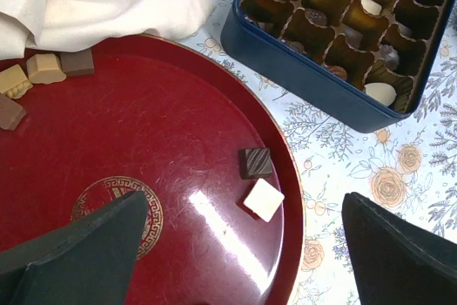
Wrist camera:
[request] If the hand keeps moving straight where it points, how far until the fingertips are level with the red plate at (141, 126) in metres? Digits only.
[reply] 0.135
[request] Find the left/right offset of the red plate relative to the tips of the gripper. [metres]
[reply] left 0.089
